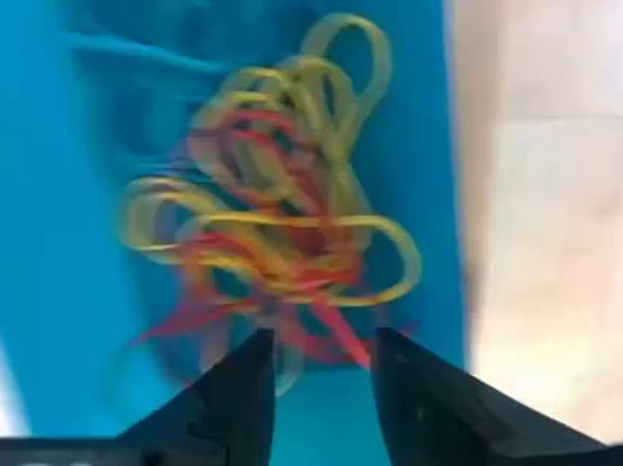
Tell me how the hand must move, in its own frame, to be at the teal bin located at (62, 84).
A. right by 9 cm, down by 6 cm and forward by 8 cm
B. left by 9 cm, up by 6 cm and forward by 8 cm
C. right by 9 cm, up by 6 cm and forward by 8 cm
D. left by 9 cm, down by 6 cm and forward by 8 cm
-> B
